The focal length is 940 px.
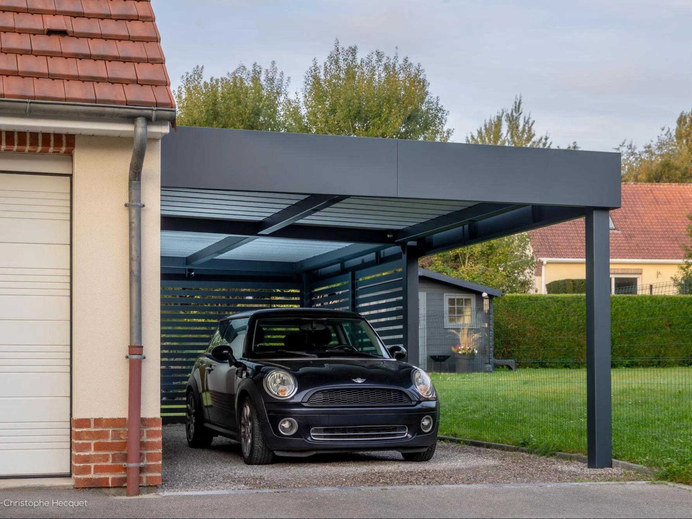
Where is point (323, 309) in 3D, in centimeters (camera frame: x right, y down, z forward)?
(-25, 56, 1042)

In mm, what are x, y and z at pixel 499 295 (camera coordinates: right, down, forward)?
(4338, 1013, 26433)

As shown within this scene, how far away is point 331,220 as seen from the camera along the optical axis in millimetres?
11524

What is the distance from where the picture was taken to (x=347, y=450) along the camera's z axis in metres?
8.63

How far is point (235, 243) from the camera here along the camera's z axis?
1287cm

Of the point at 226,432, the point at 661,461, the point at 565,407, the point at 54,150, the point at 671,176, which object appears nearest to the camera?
the point at 54,150

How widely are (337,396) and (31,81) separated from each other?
12.7 ft

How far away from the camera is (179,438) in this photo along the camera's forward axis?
42.1 feet

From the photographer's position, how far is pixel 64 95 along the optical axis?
6712 mm

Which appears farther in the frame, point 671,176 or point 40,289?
point 671,176

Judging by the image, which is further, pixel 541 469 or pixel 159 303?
pixel 541 469

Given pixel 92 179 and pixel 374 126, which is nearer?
pixel 92 179

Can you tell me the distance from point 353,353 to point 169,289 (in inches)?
263

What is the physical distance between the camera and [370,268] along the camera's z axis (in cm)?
1365

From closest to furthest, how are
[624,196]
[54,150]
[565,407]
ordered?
[54,150] → [565,407] → [624,196]

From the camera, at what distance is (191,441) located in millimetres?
11556

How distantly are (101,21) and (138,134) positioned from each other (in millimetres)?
1290

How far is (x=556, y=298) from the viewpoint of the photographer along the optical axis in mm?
24459

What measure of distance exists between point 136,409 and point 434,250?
6111 mm

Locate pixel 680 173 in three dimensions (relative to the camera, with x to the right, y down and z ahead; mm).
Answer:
(19841, -5110, 55472)

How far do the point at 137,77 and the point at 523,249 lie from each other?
28.4 m

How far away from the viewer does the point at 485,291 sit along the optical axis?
26623 millimetres

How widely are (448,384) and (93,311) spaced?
9847 mm
